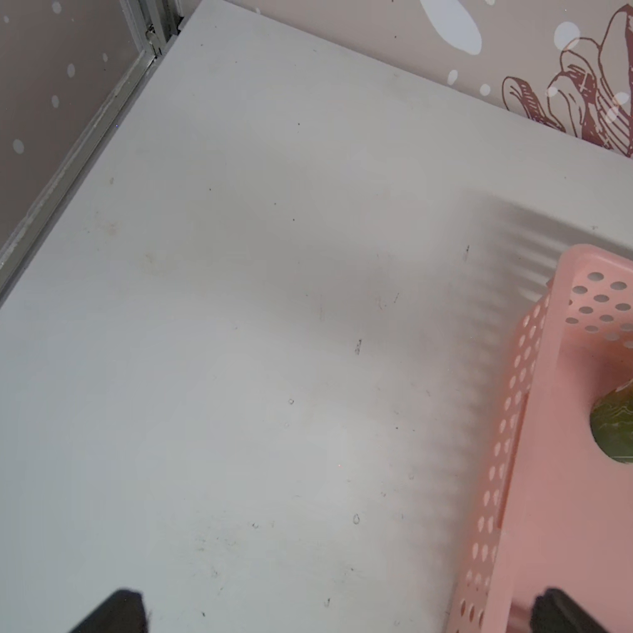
<question>Sliding the camera sideways to get the pink basket at (607,530) out of the shot quickest, which way should it move, right or left?
A. left
B. right</question>
<answer>A</answer>
<question>Should the camera swing left or right to carry the pink basket at (607,530) away from the centre of the view?
A. right
B. left</question>
<answer>B</answer>
